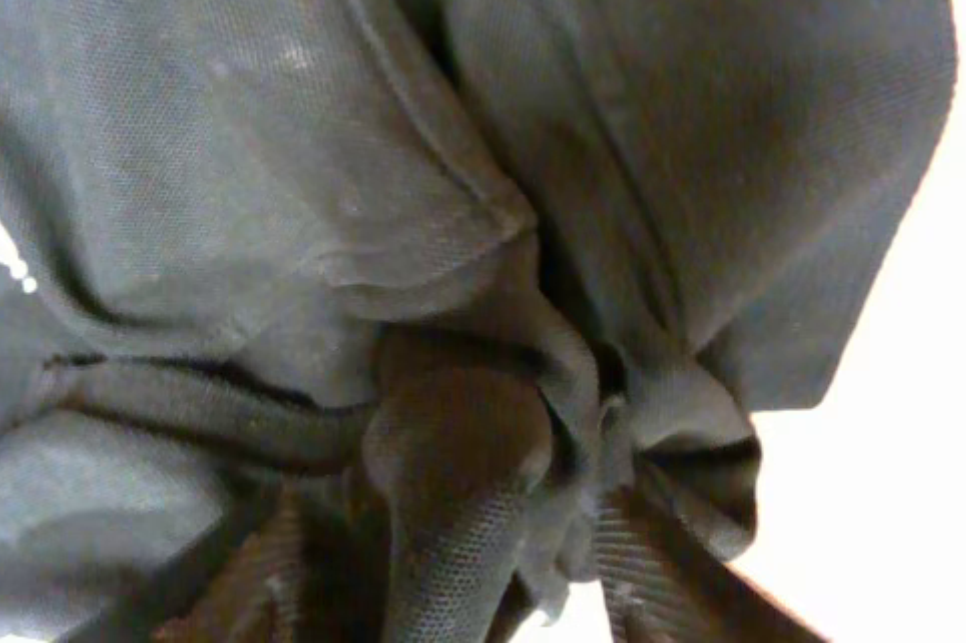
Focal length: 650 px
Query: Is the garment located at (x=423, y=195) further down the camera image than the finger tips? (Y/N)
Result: N
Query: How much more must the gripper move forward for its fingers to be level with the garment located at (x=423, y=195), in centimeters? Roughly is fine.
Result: 3 cm
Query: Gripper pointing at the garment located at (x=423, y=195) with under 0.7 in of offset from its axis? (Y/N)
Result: N
